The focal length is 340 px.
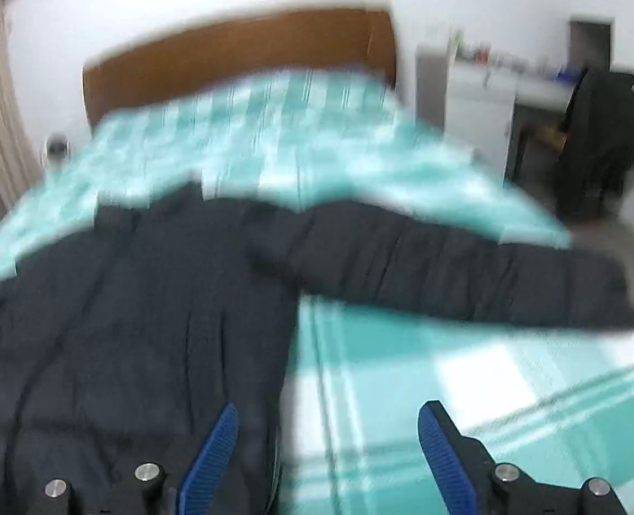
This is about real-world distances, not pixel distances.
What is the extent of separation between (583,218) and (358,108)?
1438 millimetres

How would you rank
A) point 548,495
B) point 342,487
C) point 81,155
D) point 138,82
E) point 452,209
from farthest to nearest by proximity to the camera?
point 138,82 > point 81,155 > point 452,209 > point 342,487 > point 548,495

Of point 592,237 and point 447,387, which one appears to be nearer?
point 447,387

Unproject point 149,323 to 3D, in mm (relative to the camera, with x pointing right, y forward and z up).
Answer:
(-161, 293, -58)

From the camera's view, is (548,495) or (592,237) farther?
(592,237)

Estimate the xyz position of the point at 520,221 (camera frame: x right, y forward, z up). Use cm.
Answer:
(31.7, 46.6, 6.8)

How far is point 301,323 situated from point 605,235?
205.5 centimetres

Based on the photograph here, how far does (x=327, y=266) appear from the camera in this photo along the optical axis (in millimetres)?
372

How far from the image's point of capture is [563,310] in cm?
27.7

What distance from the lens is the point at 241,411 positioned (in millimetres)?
211

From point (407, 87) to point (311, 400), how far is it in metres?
2.064

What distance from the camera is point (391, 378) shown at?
0.872 ft

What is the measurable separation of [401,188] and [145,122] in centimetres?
144.6

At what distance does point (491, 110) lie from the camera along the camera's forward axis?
4.950 feet

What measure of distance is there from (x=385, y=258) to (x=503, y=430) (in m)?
0.221

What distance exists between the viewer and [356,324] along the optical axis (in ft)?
1.067

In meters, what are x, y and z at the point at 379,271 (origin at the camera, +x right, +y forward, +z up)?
(0.066, 0.360, -0.015)

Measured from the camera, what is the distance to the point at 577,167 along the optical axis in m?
1.325

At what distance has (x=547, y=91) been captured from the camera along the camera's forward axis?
1.410 m

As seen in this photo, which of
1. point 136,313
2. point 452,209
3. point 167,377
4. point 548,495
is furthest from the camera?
point 452,209

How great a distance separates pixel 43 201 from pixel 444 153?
1.317 meters

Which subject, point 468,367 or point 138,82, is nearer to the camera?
point 468,367

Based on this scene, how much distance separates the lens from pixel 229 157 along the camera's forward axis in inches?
36.49
